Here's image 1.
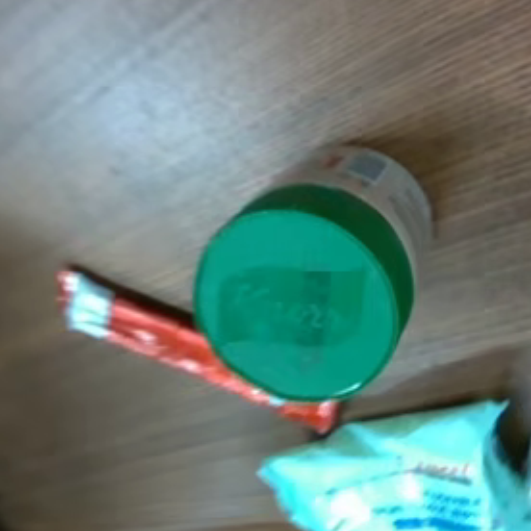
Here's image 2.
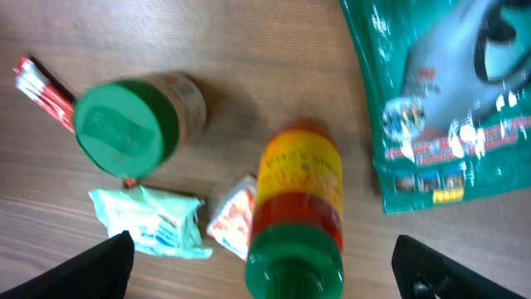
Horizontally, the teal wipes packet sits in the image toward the left.
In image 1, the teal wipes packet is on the right.
